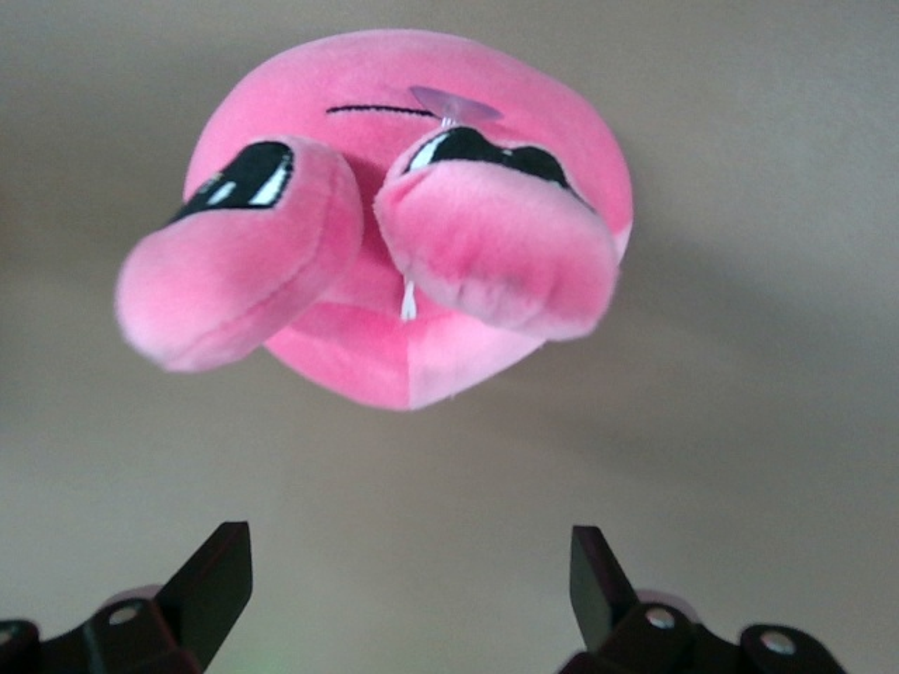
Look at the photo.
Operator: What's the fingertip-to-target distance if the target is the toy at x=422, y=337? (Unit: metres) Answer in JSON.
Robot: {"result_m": 0.060}
